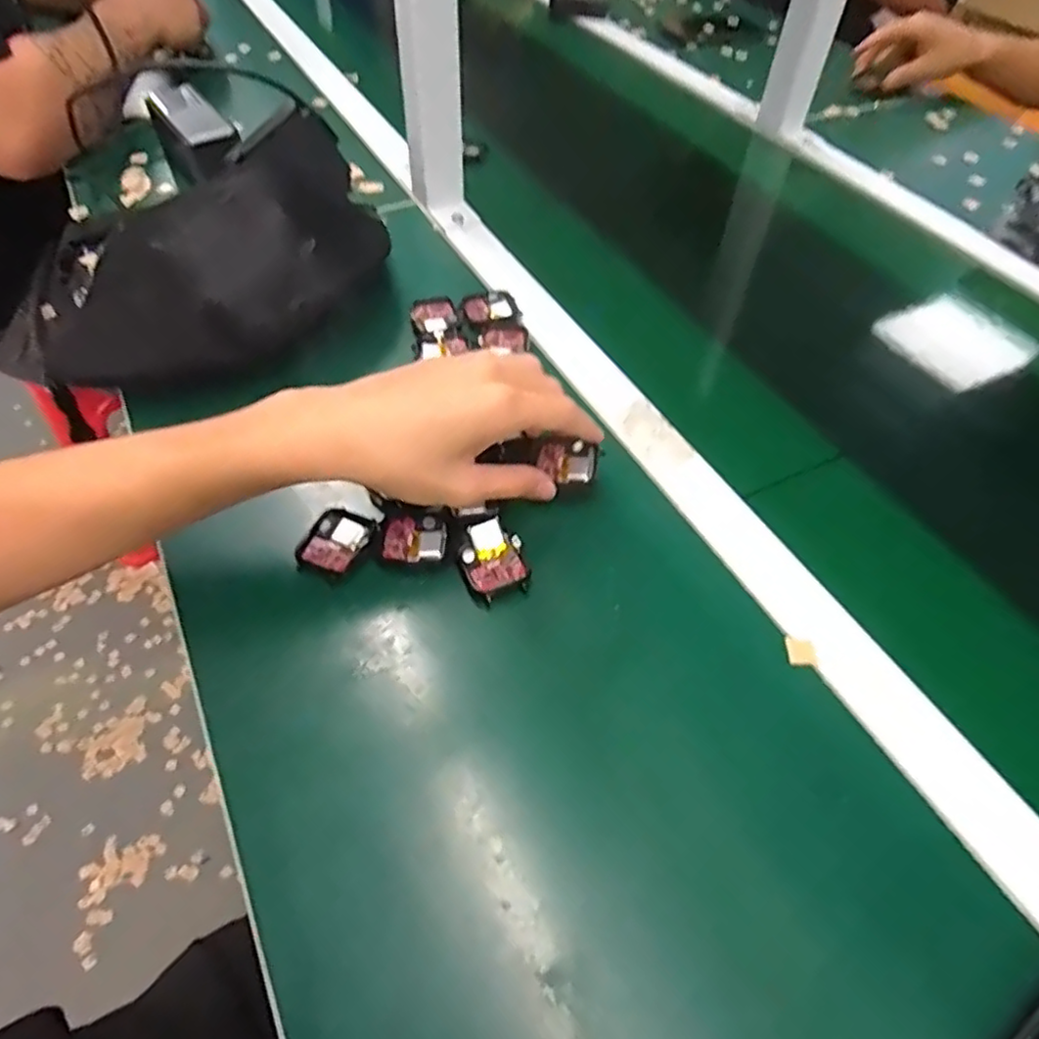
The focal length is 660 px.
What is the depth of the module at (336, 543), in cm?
39.6
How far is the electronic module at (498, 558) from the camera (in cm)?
38.7
